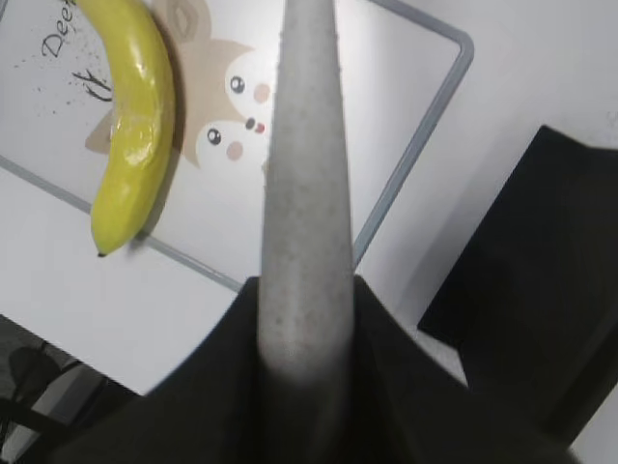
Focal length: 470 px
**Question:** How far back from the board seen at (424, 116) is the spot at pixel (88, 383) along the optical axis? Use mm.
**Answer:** 419 mm

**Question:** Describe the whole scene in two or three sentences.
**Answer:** A white board with a grey border and a cartoon deer printed on it lies on a white surface, with a yellow banana on its left side. A long, blurry grey bar runs down the middle of the view, joining a dark shape at the bottom. A flat black object is on the right, and some dark items show at the lower left.

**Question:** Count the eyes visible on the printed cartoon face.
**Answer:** Two eyes.

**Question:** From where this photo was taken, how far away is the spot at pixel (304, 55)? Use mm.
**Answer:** 94 mm

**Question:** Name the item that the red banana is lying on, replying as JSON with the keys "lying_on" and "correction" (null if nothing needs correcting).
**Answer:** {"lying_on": "a white board with a grey border", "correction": "The banana is yellow, not red."}

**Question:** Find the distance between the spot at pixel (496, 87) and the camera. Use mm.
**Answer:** 289 mm

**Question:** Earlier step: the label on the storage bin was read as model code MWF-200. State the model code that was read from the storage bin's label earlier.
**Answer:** The model code read from the bin's label was MWF-200.

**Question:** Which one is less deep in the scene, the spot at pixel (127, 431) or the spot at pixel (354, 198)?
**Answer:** the spot at pixel (127, 431)

